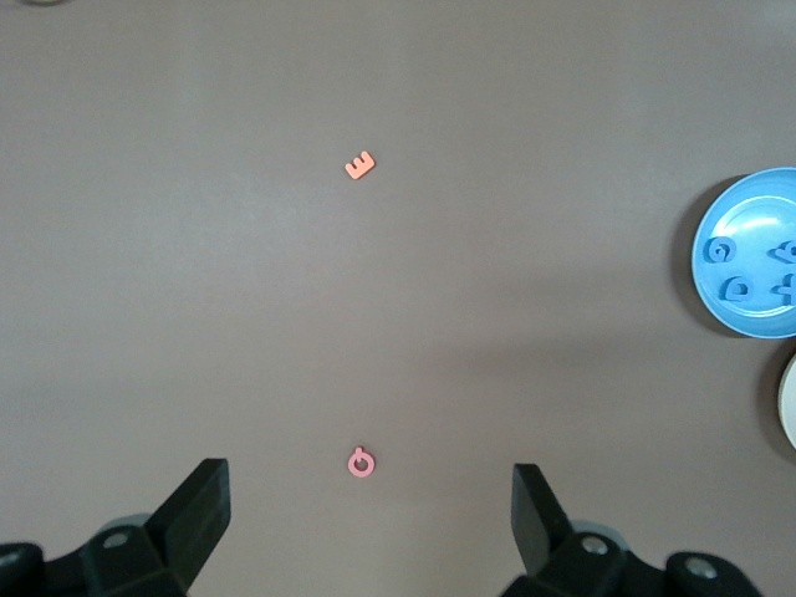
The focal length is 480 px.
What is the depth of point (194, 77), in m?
0.568
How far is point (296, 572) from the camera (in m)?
0.634
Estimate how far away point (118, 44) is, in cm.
56.5
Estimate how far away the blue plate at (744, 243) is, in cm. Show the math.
Physical size: about 18.2 cm
Edges: (743, 178), (743, 333)
Size in the image = 333 - 178 = 155 px
Depth = focal length * physical size / size in the image = 480 * 18.2 / 155 = 56.4 cm
